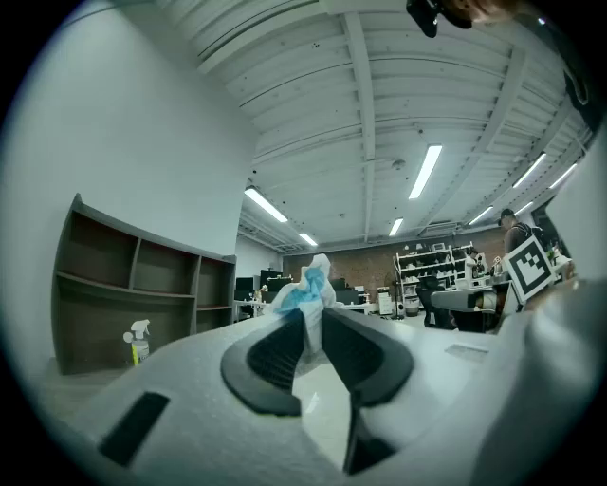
[INFO] nearer to lens (the surface at [263, 205] / the surface at [289, 139]): The surface at [289, 139]
[INFO] the surface at [352, 111] distance to camera: 1.25 meters
[INFO] the surface at [375, 179] range from camera: 2.37 meters
[INFO] farther object (the surface at [349, 150] | the surface at [319, 185]): The surface at [319, 185]
[INFO] the surface at [303, 182] camera distance: 2.47 meters
[INFO] the surface at [303, 182] ↔ the surface at [349, 150] distance: 0.98 meters
